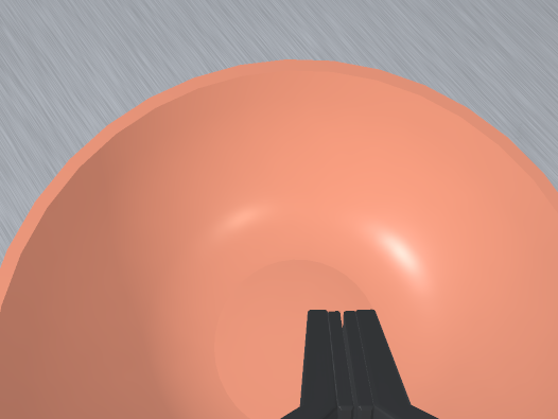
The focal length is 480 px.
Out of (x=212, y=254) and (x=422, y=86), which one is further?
(x=212, y=254)

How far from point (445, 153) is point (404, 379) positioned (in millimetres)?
66

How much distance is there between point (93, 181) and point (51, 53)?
0.291 ft

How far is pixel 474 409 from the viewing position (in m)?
0.12

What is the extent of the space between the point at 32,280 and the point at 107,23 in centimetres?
11.1

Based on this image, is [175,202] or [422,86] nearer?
[422,86]

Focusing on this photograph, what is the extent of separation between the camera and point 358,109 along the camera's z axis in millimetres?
123

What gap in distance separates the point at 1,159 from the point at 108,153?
0.08m

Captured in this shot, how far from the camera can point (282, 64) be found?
0.368 feet

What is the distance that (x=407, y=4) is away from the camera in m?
0.18

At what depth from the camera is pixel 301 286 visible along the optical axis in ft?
0.48

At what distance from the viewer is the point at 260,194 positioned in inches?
5.71

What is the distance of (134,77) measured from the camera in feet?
0.56

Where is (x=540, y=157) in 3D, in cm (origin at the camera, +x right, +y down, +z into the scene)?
(9.0, -1.8, 16.2)

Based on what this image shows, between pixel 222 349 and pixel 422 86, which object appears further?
pixel 222 349

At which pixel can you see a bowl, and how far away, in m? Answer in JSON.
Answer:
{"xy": [280, 227], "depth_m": 0.150}

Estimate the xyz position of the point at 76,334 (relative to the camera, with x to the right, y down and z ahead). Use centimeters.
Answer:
(-4.9, 3.0, 11.9)

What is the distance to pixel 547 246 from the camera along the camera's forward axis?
108mm
